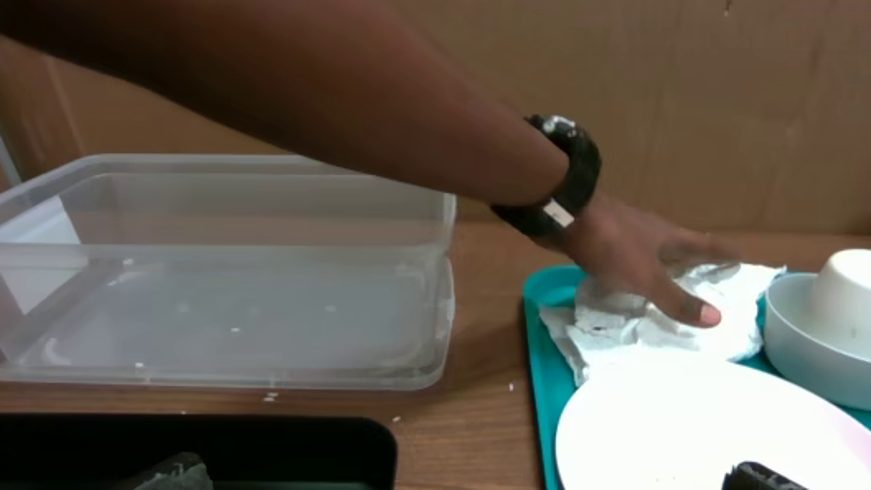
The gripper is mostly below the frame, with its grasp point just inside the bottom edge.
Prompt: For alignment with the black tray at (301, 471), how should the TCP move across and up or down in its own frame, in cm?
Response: 9.2 cm to the left, then 14.4 cm down

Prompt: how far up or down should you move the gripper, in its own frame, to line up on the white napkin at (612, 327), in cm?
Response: 11.2 cm down

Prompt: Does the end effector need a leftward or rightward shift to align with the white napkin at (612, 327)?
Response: right

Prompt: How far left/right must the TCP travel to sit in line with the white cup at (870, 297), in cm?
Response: 24.7 cm to the right

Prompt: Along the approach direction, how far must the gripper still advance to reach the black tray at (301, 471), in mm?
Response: 149 mm

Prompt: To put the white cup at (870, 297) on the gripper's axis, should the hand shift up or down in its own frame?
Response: down

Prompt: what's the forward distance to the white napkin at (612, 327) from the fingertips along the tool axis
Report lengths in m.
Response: 0.253 m

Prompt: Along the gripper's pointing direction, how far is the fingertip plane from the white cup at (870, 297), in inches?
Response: 8.8 in

